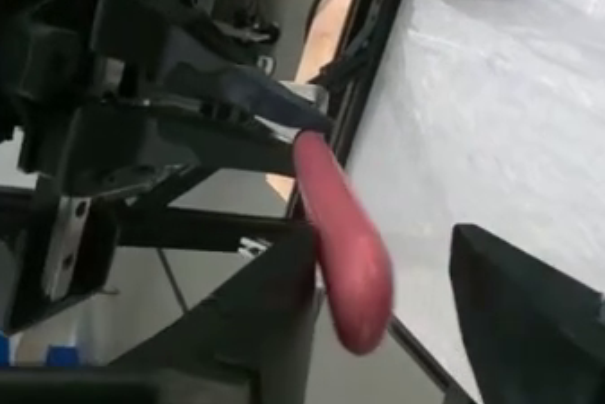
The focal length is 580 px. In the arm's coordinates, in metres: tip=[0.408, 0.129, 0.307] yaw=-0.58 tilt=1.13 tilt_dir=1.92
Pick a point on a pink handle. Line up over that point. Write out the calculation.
Pink handle: at (352, 250)
Where the gripper would land: (381, 245)
Gap right in the image: about 0.003 m
Gap up in the image: about -0.001 m
Image right, in the arm's axes = (cos(yaw), sin(yaw)) = (cos(-0.58), sin(-0.58)) = (0.836, -0.548)
Image up, in the arm's axes = (-sin(yaw), cos(yaw)) = (0.548, 0.836)
Move = gap right * image right + gap up * image up = 0.003 * (0.836, -0.548) + (-0.001) * (0.548, 0.836) = (0.002, -0.002) m
New position = tip + move = (0.408, 0.129) + (0.002, -0.002) = (0.410, 0.127) m
Distance to move = sqrt(0.002^2 + (-0.002)^2) = 0.003 m
Lined up before moving (within 0.02 m)? 0.003 < 0.02, so yes
